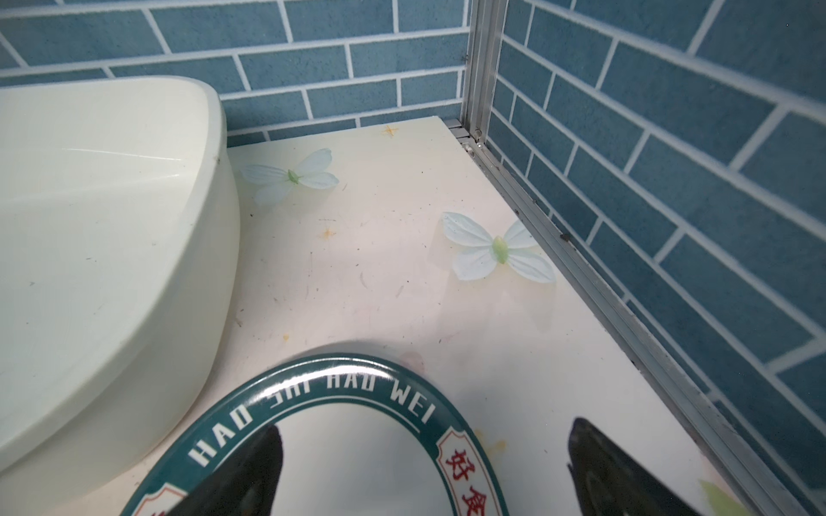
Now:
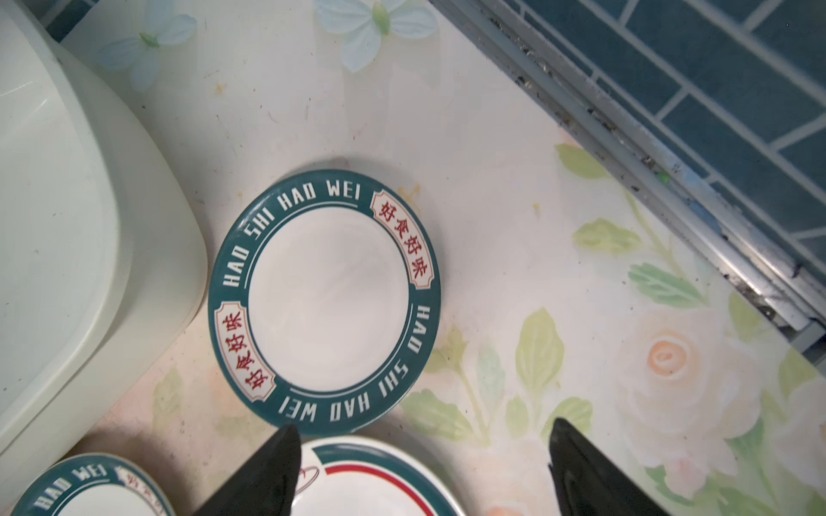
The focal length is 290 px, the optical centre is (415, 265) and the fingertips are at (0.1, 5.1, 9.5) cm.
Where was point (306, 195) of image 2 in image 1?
[362, 384]
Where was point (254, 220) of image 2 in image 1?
[285, 381]
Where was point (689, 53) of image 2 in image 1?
out of view
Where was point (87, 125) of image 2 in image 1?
[196, 210]
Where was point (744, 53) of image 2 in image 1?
out of view
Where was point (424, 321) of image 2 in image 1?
out of view
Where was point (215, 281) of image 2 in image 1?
[182, 445]
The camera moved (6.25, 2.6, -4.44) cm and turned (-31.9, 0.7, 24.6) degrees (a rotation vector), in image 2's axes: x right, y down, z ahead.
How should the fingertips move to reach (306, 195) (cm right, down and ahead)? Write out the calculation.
In image 1: (362, 384)
Lens distortion: small
Corrected for the turn = (362, 384) rotated by (31.9, -0.7, -24.6) degrees = (380, 232)
Parallax in x = 380 - 306 = 74 px
Pixels from centre = 380 - 415 = -35 px
Depth = (focal length * move right - pixels from centre * move ahead) / parallax = (290 * 6.25 - (-35) * (-4.44)) / 74 = (1812.5 - 155.4) / 74 = 1657.1 / 74 = 22.4 cm
Right of the camera: about -8.4 cm
Down from the camera: about -5.0 cm
From the fingertips = (right, down, depth) - fingertips = (-8.4, -5.0, 22.4) - (0.1, 5.1, 9.5) = (-8.5, -10.1, 12.9) cm
Is that point where the fingertips would close? no
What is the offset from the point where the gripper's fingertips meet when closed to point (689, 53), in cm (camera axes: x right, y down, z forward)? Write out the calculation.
In image 1: out of view, so can't triangulate
Depth: about 18.8 cm
Right of the camera: about 17.8 cm
Down from the camera: about -12.9 cm
From the fingertips = (right, down, depth) - fingertips = (17.8, -12.9, 18.8) - (0.1, 5.1, 9.5) = (17.7, -18.0, 9.3) cm
Is that point where the fingertips would close? no
